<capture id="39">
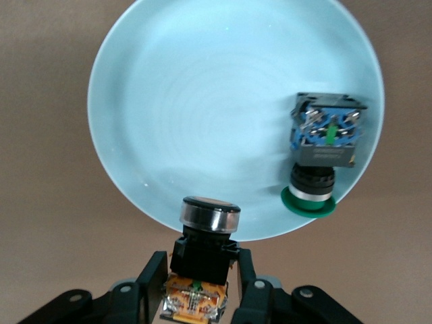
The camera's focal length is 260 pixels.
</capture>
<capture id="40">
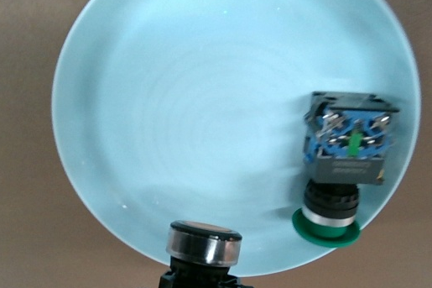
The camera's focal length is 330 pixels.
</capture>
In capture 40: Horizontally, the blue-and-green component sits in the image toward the right.
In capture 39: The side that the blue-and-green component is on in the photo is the right.
